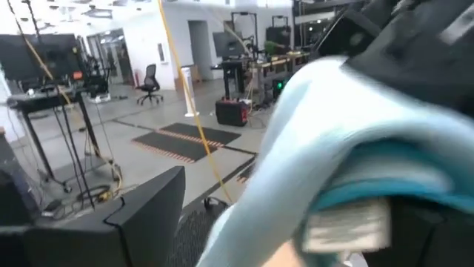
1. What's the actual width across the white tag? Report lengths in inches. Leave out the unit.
0.6
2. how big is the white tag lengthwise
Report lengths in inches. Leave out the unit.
1.1
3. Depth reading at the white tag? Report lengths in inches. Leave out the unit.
3.0
